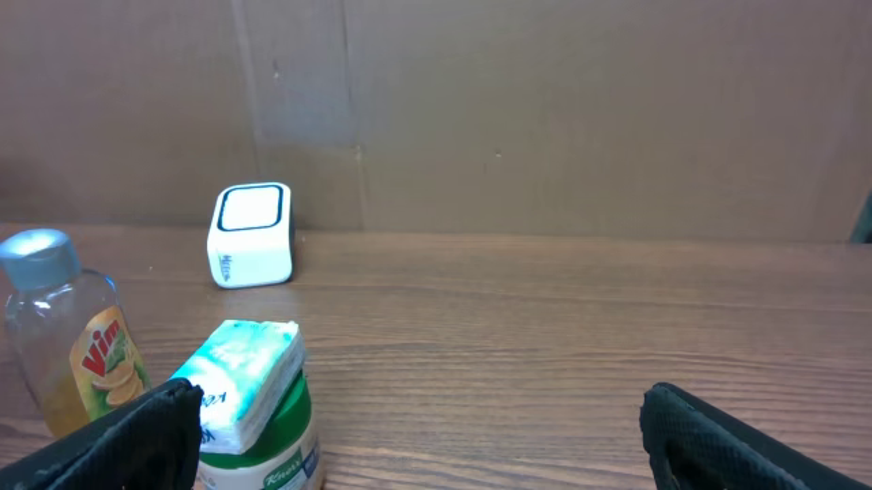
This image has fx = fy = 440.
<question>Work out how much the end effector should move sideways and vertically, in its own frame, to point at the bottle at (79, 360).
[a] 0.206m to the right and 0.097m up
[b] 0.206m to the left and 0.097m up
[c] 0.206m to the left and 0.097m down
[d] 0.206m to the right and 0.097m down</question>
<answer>[c] 0.206m to the left and 0.097m down</answer>
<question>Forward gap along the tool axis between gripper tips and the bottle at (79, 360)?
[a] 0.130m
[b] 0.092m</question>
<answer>[a] 0.130m</answer>
